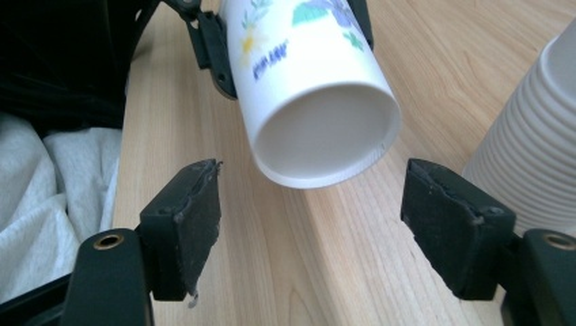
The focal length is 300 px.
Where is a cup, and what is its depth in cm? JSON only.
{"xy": [318, 105], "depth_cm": 9.9}
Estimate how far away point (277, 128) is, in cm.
10.3
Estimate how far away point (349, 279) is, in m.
0.187
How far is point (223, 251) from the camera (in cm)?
20.9
